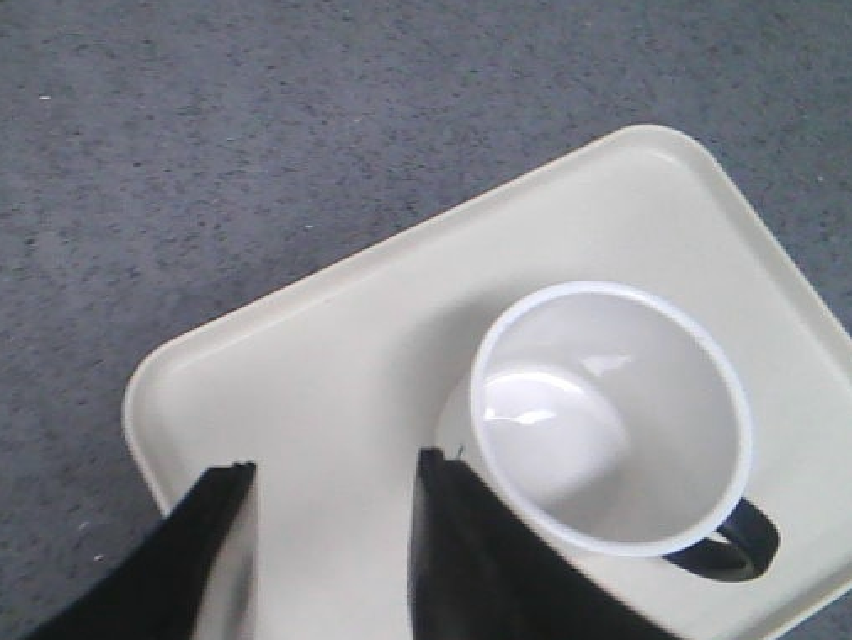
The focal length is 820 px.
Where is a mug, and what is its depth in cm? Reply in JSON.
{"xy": [598, 411], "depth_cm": 35.8}
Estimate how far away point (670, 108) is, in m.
0.425
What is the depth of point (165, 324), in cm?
36.4
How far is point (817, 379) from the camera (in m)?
0.378
